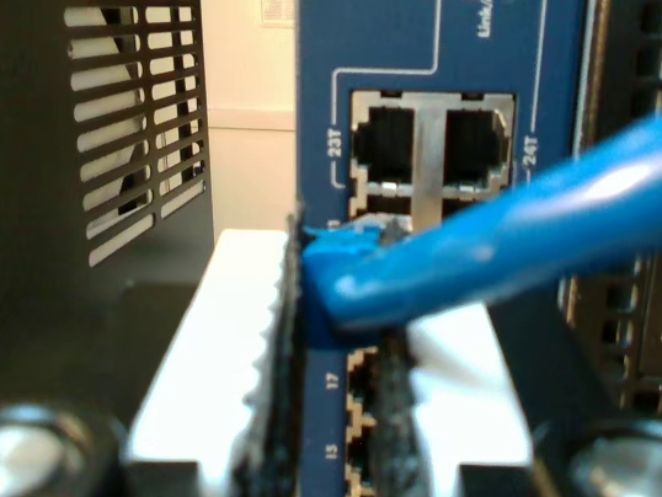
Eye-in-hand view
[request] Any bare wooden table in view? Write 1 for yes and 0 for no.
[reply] 0
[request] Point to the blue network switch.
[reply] (389,38)
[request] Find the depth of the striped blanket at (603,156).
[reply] I can't see the striped blanket here.
